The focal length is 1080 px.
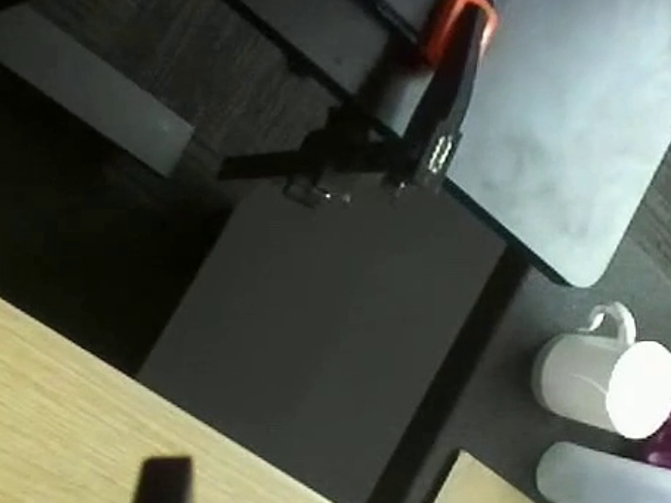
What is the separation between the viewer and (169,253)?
54.02 inches

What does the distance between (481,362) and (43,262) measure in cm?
64.0

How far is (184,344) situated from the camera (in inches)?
42.99

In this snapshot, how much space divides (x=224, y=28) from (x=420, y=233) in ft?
1.638

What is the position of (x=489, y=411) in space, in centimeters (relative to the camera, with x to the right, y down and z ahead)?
(12.4, 13.0, 87.2)

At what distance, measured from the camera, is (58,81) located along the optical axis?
4.012 feet

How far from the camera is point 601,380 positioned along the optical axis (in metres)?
0.848

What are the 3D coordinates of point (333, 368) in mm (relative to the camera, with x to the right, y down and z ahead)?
(-2, 104, 953)

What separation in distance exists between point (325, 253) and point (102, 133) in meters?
0.383

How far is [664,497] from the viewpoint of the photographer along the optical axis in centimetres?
74.5

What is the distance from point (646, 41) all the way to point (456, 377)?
1.021 feet

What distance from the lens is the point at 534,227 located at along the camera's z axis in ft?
2.110

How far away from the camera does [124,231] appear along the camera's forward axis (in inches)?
52.78

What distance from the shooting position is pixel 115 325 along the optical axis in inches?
52.95

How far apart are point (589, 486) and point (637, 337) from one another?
0.191m

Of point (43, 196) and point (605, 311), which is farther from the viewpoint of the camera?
point (43, 196)

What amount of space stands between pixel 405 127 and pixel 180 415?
21.1 centimetres

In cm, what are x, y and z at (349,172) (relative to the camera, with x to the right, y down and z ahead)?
(0.7, -4.2, 60.1)

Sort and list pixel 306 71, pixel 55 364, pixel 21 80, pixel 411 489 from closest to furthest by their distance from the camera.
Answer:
pixel 55 364 → pixel 306 71 → pixel 411 489 → pixel 21 80

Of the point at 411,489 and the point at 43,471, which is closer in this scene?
the point at 43,471

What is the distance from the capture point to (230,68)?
4.399 ft

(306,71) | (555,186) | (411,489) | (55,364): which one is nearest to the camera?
(55,364)

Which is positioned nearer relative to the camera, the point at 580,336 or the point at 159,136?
the point at 580,336
